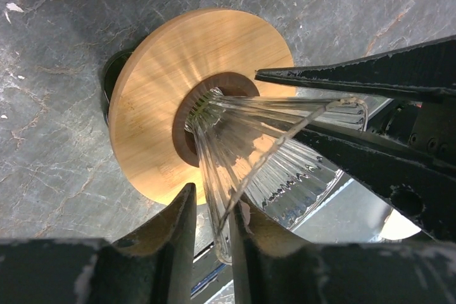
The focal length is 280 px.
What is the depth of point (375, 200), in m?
0.60
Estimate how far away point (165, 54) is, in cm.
12.0
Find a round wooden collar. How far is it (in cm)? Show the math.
Pixel: (215, 44)
Opposite edges: (127, 176), (259, 18)
Span in the image = √((259 - 127)² + (176 - 18)²) = 206 px
Physical span ≈ 10.3 cm
Depth = focal length × physical span / span in the image = 280 × 10.3 / 206 = 14.0 cm
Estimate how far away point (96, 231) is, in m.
0.28
